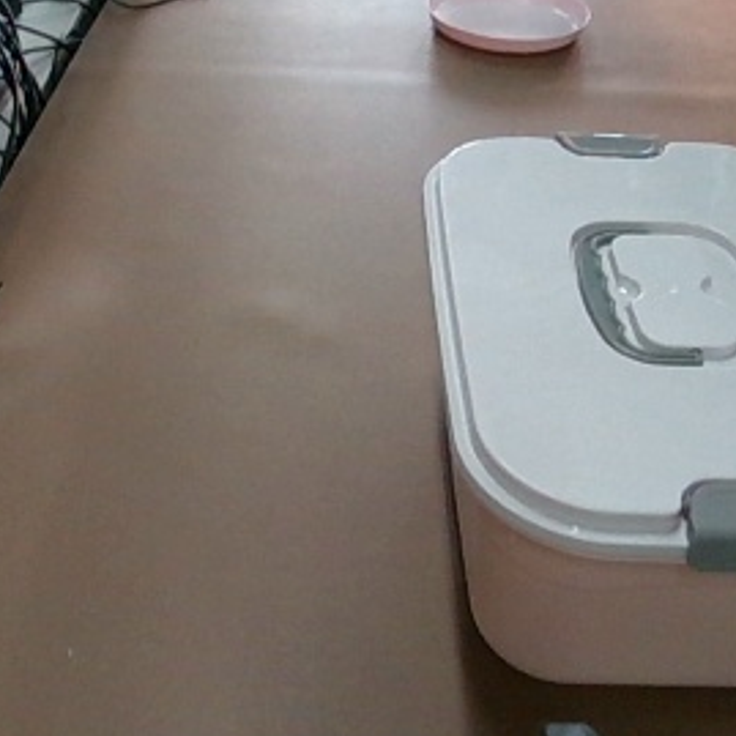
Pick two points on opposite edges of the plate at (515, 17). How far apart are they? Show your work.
Real size ~ 17.5 cm
Edge pixels: (433, 16), (589, 16)
Apparent size = 589 - 433 = 156 px
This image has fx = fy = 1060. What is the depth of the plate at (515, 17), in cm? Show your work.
Distance from the camera = focal length * real size / apparent size = 1060 * 17.5 / 156 = 118.9 cm
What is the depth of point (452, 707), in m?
0.53
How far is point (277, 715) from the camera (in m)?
0.52
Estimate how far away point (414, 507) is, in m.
0.63
